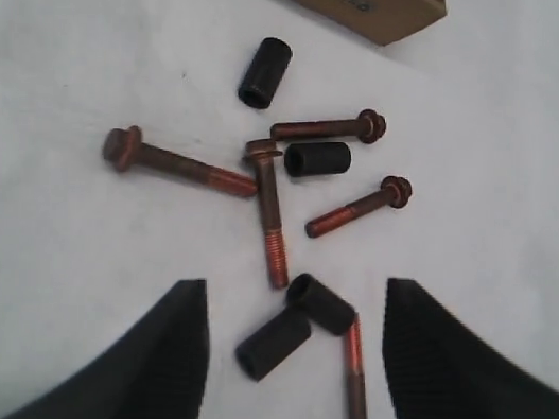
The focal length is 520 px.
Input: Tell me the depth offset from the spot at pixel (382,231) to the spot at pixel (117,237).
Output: -0.084 m
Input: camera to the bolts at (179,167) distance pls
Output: 0.227 m
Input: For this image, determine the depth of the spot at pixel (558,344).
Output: 0.385 m
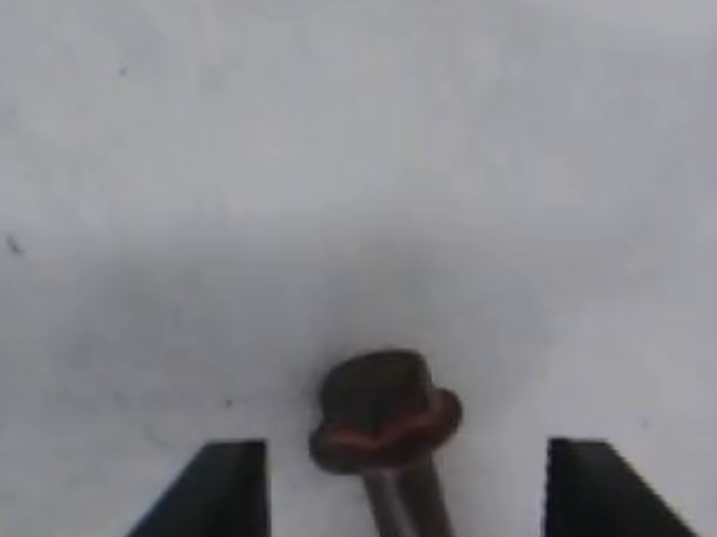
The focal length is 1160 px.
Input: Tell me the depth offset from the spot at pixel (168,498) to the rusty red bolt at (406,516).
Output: 0.048 m
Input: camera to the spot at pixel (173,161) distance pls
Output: 0.146 m
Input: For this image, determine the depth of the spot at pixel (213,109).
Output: 0.148 m
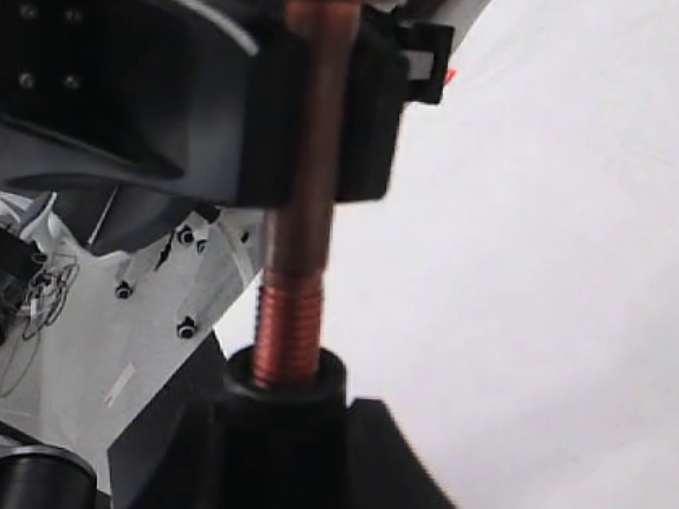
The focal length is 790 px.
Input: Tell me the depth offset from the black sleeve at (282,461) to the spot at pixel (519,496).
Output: 0.298 m
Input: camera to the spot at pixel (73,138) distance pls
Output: 0.118 m
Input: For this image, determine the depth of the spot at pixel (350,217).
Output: 0.659 m
